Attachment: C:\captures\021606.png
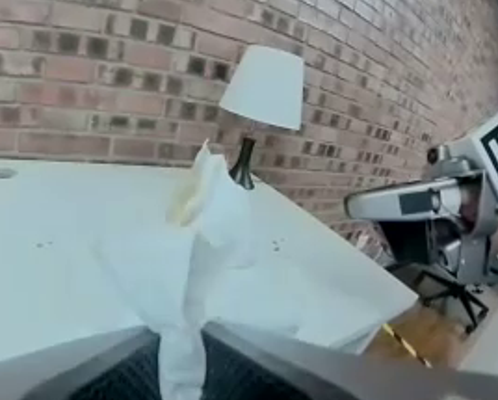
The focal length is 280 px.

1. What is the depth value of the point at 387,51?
43.2 inches.
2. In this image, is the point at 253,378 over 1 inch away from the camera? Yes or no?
Yes.
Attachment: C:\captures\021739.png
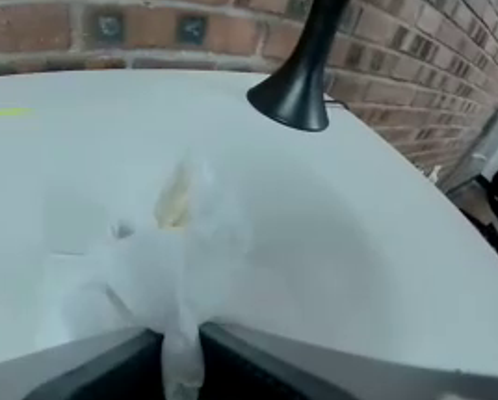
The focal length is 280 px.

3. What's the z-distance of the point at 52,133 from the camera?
6.6 inches.
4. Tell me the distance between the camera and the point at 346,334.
5.7 inches.
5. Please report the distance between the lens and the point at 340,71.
19.3 inches.
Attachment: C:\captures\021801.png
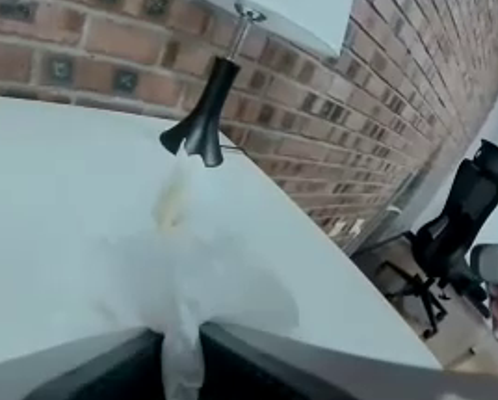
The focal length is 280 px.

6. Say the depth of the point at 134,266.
6.9 inches.
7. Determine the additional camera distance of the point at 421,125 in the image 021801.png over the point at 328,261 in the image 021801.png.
36.4 inches.
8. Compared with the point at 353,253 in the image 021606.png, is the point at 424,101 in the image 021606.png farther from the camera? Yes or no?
Yes.
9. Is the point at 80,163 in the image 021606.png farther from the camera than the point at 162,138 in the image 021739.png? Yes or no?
Yes.
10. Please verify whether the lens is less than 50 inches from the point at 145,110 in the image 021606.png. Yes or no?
Yes.
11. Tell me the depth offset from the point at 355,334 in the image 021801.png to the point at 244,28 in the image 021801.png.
2.5 inches.
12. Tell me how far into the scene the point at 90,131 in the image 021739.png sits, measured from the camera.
7.2 inches.
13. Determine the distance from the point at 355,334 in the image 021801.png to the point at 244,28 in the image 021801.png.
13.8 inches.
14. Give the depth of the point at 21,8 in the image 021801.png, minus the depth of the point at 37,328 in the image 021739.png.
4.9 inches.
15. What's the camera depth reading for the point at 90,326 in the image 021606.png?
9.8 inches.
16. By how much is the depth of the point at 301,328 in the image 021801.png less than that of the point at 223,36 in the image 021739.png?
4.1 inches.
